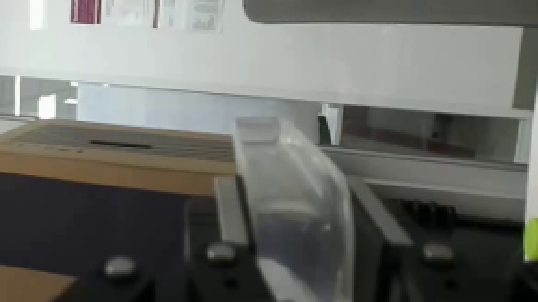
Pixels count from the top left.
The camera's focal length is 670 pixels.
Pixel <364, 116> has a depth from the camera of 254 cm.
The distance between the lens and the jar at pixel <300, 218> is 16 cm.
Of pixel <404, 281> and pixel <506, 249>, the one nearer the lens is pixel <404, 281>.
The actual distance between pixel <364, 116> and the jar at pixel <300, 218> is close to 241 cm.
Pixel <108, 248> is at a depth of 92 cm.
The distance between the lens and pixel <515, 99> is 242 cm.
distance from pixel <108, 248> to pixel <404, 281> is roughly 82 cm
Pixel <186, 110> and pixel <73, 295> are 233 cm apart.
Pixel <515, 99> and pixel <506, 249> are 144 cm apart.
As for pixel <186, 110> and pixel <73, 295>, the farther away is pixel <186, 110>.
